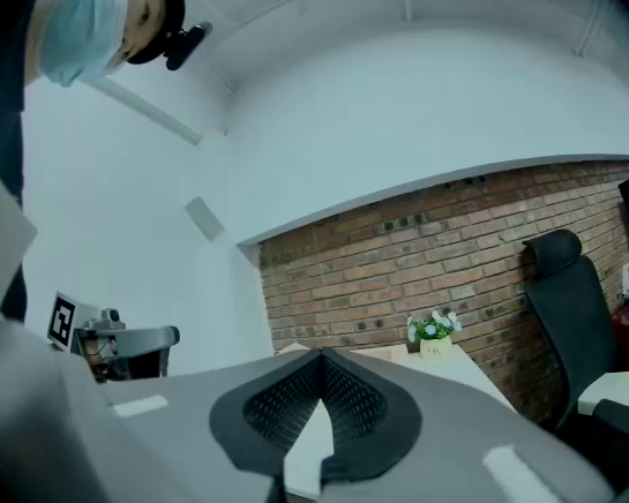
| the spot at 330,110 camera range | 79.8 cm |
| distance the spot at 435,181 to the spot at 414,307 | 53.1 cm |
| the spot at 414,307 depth (from camera) | 64.0 cm |
| the spot at 441,239 camera depth | 64.0 cm |
| the spot at 404,277 z-depth | 68.0 cm |
| straight-line distance the spot at 330,110 to the spot at 404,277 | 92.4 cm |
| greater camera distance (the spot at 191,263, the spot at 435,181) | the spot at 191,263 |
